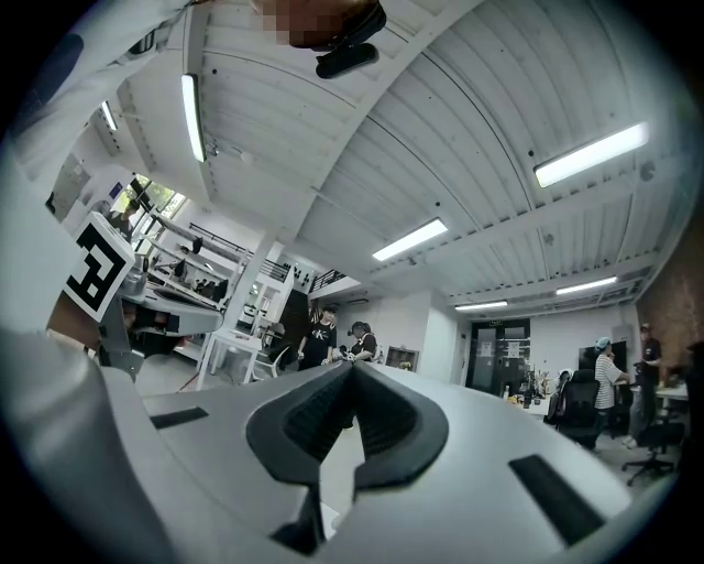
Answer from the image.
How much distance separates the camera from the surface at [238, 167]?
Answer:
1.91 meters
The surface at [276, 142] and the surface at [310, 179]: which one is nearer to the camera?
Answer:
the surface at [276, 142]
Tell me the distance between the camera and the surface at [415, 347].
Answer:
3.48 meters
